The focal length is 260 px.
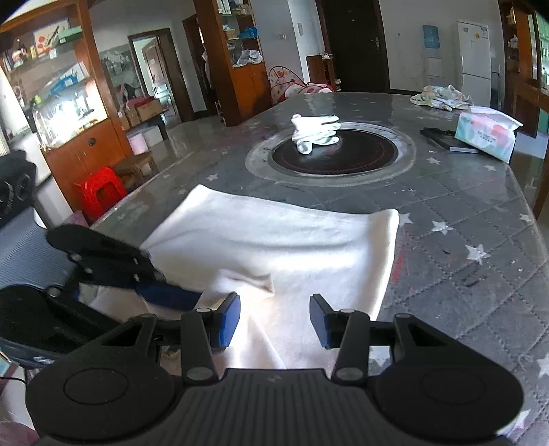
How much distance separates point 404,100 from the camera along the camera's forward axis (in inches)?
26.77

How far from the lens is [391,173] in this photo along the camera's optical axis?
0.332 m

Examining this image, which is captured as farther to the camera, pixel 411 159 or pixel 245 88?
pixel 245 88

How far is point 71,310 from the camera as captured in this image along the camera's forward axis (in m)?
0.098

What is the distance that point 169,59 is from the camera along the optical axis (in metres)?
3.529

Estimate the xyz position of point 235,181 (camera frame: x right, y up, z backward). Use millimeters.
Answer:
(-62, 90, -398)

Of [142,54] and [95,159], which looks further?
[142,54]

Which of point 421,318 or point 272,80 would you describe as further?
point 272,80

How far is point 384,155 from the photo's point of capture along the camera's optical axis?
0.383 metres

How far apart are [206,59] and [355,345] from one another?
150.51 inches

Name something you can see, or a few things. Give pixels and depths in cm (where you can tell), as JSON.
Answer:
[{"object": "red stool", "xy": [103, 192], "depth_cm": 151.9}, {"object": "garment", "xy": [291, 247], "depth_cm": 24.7}, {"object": "dark round hotplate", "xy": [343, 154], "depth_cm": 40.9}, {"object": "crumpled patterned cloth", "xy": [441, 96], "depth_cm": 59.0}, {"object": "tissue pack", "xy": [487, 135]}]

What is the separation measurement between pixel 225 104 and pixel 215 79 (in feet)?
1.339

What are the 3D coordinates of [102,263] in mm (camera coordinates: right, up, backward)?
(-118, -18, -145)

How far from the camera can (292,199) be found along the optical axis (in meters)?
0.324

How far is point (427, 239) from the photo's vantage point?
0.223 meters

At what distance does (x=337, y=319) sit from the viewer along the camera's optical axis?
0.307 feet

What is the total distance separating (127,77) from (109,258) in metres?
4.706

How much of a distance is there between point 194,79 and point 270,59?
155.8 cm
